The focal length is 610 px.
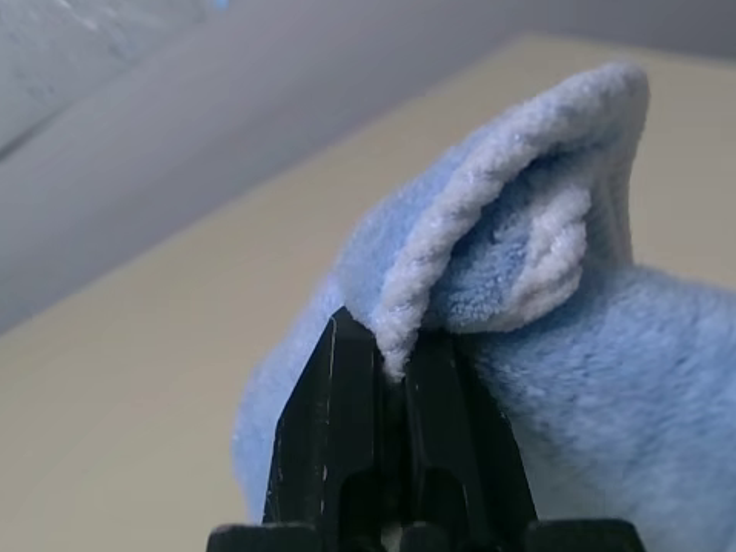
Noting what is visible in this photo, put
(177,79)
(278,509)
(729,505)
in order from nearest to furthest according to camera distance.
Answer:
1. (278,509)
2. (729,505)
3. (177,79)

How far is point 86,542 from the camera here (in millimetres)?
415

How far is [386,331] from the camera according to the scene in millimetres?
106

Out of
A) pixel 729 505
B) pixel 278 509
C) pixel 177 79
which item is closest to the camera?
pixel 278 509

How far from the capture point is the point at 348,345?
0.348 feet

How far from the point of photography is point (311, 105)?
42.04 inches

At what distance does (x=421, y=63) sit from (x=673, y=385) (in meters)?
1.020

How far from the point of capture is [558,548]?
0.069m

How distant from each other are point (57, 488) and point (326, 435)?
1.680 ft

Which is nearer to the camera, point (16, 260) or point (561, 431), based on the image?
point (561, 431)

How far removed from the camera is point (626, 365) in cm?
11.7

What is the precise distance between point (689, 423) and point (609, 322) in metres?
0.023

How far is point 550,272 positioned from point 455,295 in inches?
0.67

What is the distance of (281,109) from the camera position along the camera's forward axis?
3.492 ft

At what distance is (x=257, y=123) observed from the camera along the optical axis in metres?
1.070

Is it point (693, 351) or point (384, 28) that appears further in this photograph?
point (384, 28)

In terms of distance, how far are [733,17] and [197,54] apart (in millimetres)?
940

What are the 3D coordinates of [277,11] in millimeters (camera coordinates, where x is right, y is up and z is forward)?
(-152, 442, 993)

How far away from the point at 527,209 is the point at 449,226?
0.058ft

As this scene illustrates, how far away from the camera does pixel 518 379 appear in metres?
0.119

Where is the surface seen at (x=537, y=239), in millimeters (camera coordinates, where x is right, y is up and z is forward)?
(30, 7, 110)

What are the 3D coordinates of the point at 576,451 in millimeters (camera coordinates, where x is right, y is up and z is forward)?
(39, -33, 118)
